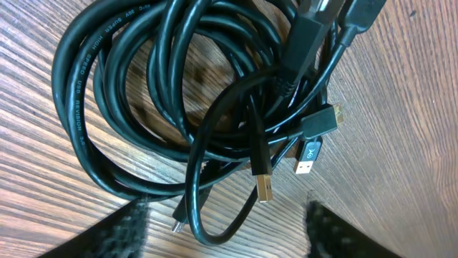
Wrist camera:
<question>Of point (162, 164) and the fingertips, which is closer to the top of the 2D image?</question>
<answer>Point (162, 164) is nearer the top of the 2D image than the fingertips.</answer>
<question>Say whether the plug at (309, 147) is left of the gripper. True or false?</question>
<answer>false</answer>
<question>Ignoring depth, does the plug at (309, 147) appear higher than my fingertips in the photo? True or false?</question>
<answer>True.</answer>
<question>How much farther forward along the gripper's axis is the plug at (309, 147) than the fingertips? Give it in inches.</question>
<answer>2.7 inches in the pointing direction.</answer>
